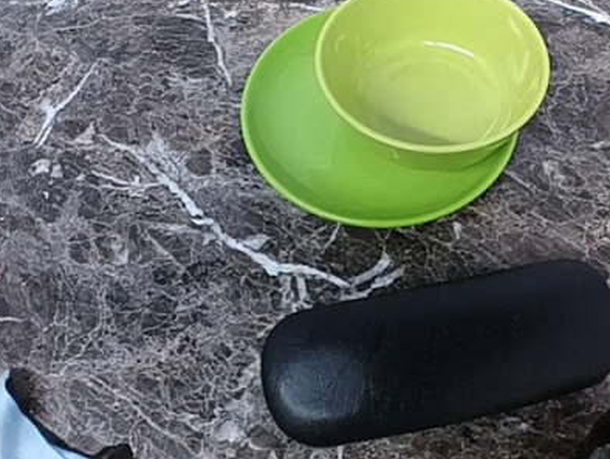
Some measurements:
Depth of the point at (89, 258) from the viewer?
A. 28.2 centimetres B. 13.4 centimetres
A.
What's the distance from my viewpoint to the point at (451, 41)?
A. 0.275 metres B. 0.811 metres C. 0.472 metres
A.
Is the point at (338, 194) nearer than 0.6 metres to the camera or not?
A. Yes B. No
A.
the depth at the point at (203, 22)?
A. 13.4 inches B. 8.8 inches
A.
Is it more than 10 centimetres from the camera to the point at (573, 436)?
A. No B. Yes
B.
